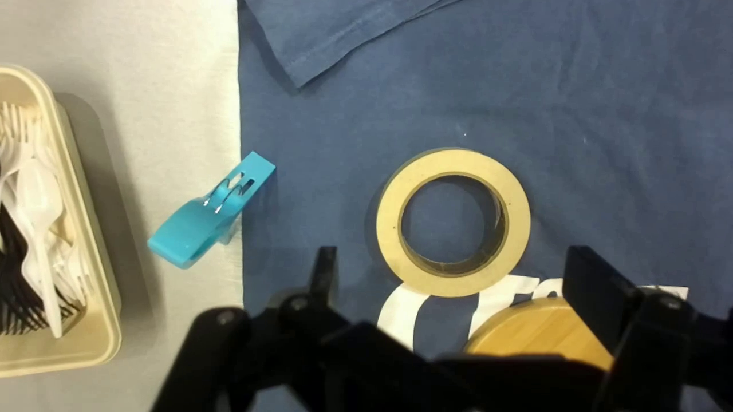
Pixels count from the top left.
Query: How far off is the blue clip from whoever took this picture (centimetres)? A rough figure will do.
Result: Depth: 24 centimeters.
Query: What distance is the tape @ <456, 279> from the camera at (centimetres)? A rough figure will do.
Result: The camera is 33 centimeters from the tape @ <456, 279>.
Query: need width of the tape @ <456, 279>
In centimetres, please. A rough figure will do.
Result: My estimate is 11 centimeters.
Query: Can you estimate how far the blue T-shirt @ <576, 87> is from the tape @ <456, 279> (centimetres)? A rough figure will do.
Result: My estimate is 17 centimeters.
